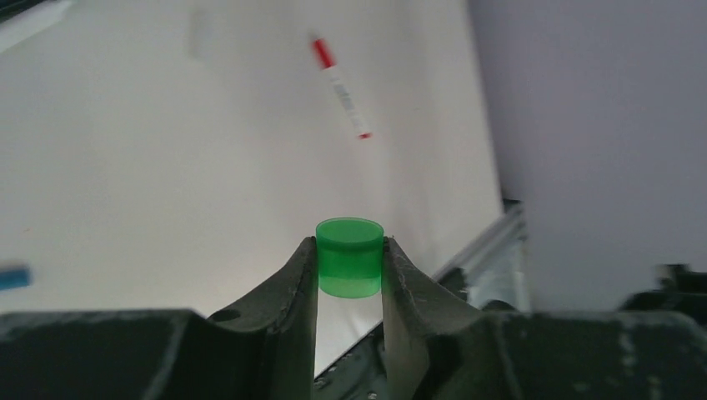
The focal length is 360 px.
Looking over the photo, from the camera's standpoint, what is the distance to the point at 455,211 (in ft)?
1.874

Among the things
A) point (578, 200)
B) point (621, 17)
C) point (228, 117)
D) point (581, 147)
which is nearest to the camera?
point (228, 117)

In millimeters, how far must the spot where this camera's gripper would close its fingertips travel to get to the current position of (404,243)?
363

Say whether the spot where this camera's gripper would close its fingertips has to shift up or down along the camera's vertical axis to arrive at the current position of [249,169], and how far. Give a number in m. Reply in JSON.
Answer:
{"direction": "up", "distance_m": 0.049}

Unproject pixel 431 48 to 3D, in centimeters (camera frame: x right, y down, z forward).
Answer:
(10.8, -21.6, 50.5)

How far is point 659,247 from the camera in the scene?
55.5cm

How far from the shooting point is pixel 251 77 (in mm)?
349

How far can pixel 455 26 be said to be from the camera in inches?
21.05

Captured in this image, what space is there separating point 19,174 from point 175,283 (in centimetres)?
13.9

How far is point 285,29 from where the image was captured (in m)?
0.366

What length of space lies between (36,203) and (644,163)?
0.709 meters

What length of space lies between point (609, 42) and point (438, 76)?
0.233 metres

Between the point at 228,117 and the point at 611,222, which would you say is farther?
the point at 611,222

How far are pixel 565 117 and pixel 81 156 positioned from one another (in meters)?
0.632

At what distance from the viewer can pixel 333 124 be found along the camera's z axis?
41.3 cm

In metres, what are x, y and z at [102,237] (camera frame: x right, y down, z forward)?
(-0.202, 0.029, 0.284)

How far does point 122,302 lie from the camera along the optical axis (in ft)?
0.972

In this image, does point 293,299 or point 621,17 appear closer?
point 293,299

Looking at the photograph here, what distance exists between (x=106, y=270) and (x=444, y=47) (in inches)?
19.56

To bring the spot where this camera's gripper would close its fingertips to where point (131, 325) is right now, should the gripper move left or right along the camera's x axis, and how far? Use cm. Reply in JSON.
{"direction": "left", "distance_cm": 1.9}

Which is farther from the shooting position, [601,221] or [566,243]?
[566,243]

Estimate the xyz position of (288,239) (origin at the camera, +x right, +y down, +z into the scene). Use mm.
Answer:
(-72, 41, 388)

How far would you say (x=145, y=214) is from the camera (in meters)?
0.301

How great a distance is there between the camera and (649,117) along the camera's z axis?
0.493m

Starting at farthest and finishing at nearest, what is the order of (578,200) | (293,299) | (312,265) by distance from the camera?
(578,200) > (312,265) > (293,299)

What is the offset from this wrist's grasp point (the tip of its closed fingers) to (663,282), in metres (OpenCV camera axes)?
(0.198, 0.034, 0.078)

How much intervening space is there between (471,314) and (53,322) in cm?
6.7
